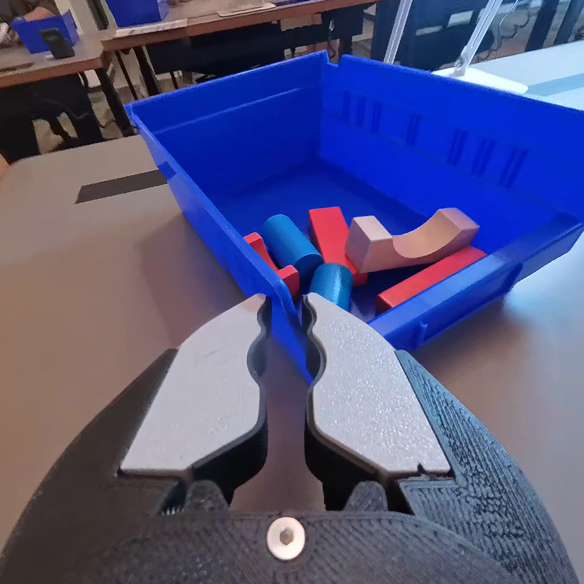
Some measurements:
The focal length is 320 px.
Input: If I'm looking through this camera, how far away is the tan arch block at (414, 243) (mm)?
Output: 231mm
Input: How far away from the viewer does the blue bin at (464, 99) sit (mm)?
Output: 241mm
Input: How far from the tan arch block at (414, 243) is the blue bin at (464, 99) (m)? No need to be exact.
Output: 0.11m
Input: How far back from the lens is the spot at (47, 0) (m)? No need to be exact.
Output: 1.77m
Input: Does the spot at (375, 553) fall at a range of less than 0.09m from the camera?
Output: yes
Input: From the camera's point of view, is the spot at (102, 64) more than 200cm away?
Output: no
